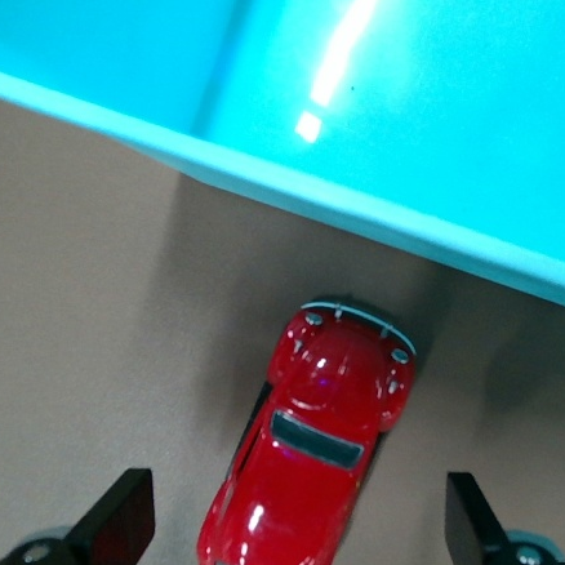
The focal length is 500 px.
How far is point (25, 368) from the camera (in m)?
0.184
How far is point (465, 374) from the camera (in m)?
0.184
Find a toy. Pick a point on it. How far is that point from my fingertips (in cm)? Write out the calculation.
Where the fingertips would meet: pixel (304, 483), depth ≈ 16.4 cm
Toy: pixel (341, 370), depth ≈ 16.2 cm
Ahead = object depth - fingertip depth = 16.2 - 16.4 = -0.2 cm
Right of the fingertips ≈ 1.2 cm
Down from the fingertips ≈ -3.7 cm
Total distance = √(ahead² + right² + down²) = √((-0.2)² + 1.2² + (-3.7)²) = 3.9 cm
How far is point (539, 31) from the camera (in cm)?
18.2
